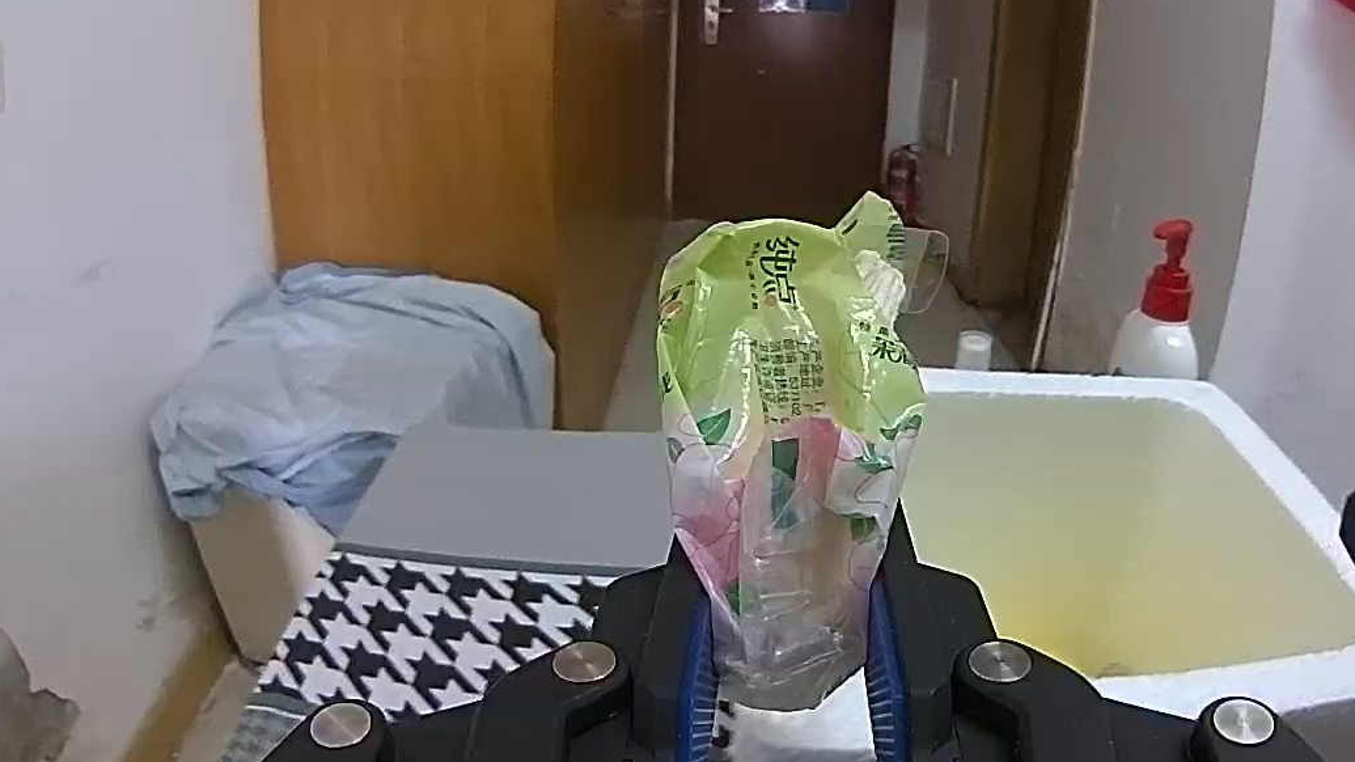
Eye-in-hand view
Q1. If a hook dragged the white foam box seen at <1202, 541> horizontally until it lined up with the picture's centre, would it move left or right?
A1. Left

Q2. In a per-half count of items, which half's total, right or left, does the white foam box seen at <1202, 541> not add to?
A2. Left

